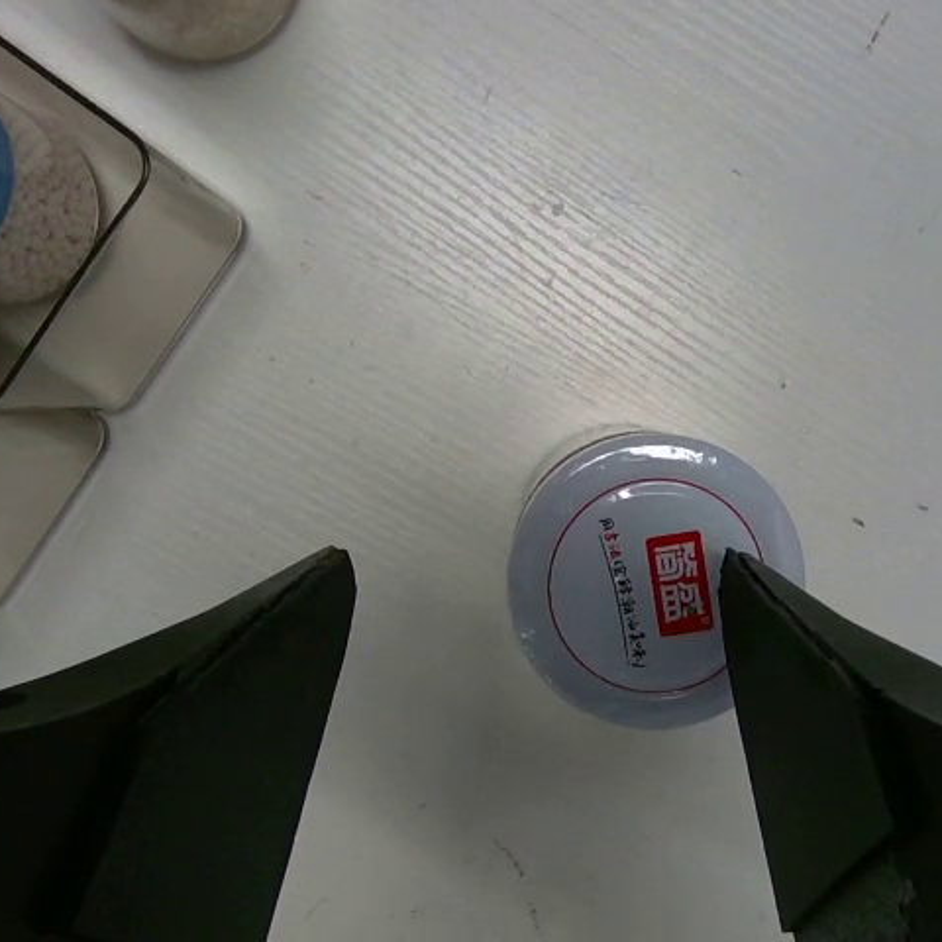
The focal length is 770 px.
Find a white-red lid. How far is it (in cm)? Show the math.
Location: (627, 530)
Endpoints: (573, 700), (720, 448)
Apparent span = sqrt((720 - 573)^2 + (700 - 448)^2) = 292 px
Physical span: about 6.0 cm
Depth = focal length * physical span / apparent span = 770 * 6.0 / 292 = 15.8 cm
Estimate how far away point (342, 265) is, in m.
0.24
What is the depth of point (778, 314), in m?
0.25
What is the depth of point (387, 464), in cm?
24.7
